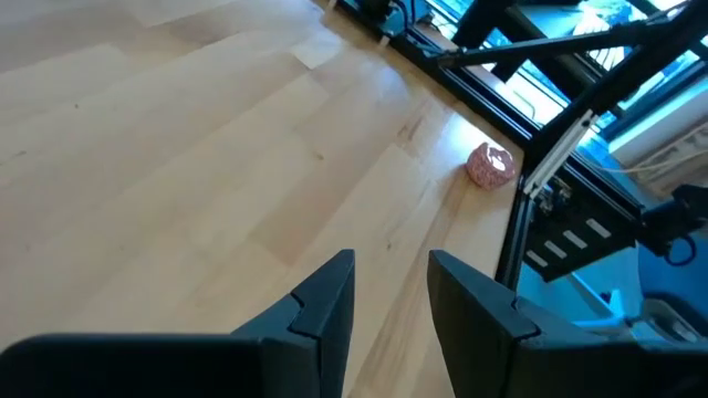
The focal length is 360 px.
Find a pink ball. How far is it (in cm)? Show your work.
Position in the image: (491, 166)
Opposite edges: (473, 150), (506, 182)
Span in the image = √((506 − 473)² + (182 − 150)²) = 46 px
Real span ≈ 6.2 cm
Distance from the camera = focal length × real span / span in the image = 360 × 6.2 / 46 = 48.5 cm
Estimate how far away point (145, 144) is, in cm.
30.8
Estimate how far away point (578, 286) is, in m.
1.731
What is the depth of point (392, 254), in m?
0.362
